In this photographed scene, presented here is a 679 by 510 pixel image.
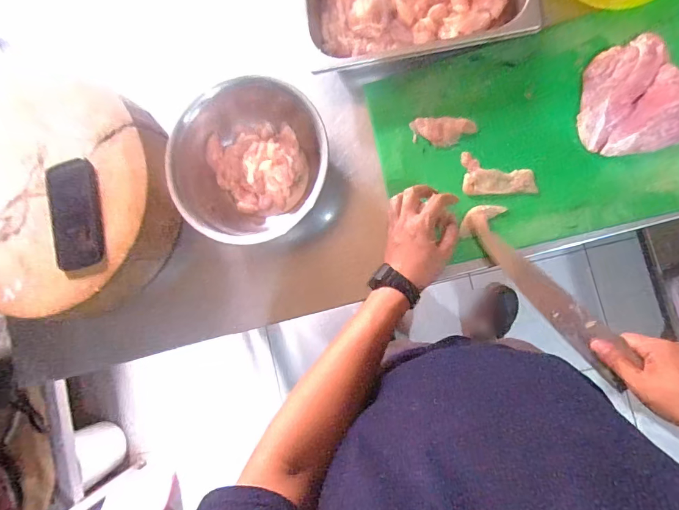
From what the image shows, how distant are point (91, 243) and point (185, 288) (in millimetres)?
148

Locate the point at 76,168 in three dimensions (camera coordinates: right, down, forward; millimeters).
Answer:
(-395, -131, 601)

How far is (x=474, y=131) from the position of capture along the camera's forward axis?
571 millimetres

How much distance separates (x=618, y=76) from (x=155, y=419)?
177.7 cm

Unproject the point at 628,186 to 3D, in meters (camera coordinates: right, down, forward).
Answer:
(0.387, -0.092, 0.511)

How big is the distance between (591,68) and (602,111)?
70 millimetres

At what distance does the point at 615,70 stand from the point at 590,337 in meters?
0.355

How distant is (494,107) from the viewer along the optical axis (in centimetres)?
56.7

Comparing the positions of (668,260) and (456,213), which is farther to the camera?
(668,260)

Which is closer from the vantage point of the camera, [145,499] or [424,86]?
[424,86]

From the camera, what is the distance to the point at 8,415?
1.250m

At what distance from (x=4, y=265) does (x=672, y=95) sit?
981mm

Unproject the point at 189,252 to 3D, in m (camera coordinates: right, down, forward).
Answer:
(-0.245, -0.005, 0.648)

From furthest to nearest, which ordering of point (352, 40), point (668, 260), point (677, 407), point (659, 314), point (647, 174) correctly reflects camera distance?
point (659, 314) → point (668, 260) → point (352, 40) → point (647, 174) → point (677, 407)

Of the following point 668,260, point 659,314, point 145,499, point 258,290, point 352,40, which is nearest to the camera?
point 352,40

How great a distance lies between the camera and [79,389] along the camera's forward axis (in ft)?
4.464

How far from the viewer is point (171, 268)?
64.6 centimetres

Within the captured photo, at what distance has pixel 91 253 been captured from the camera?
1.929ft

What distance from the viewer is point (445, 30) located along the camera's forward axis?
1.849ft

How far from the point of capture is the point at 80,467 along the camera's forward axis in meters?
1.340

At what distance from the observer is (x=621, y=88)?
506 millimetres

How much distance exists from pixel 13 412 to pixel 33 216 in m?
0.996

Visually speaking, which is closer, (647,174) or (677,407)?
(677,407)
